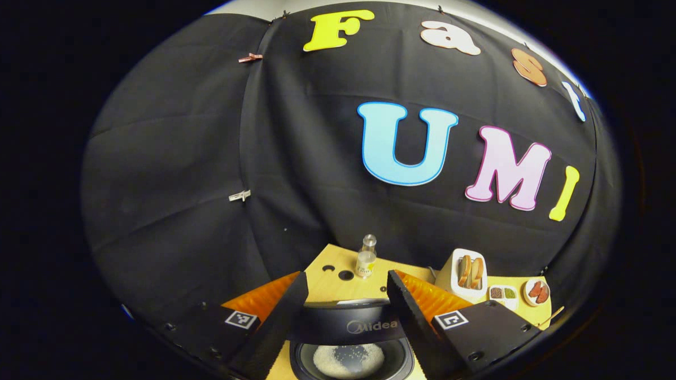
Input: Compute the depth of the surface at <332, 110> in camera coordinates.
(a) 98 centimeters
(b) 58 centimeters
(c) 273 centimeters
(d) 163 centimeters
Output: b
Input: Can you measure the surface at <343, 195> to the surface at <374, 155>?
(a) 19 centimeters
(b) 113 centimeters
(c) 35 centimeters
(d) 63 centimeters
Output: a
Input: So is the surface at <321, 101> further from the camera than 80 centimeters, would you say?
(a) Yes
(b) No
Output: b
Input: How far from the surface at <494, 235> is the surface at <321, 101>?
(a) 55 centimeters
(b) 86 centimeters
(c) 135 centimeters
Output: b
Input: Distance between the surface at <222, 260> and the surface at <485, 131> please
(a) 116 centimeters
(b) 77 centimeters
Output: a
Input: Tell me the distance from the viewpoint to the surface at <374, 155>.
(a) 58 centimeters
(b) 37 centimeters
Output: a
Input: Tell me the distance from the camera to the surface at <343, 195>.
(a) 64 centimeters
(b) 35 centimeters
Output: a
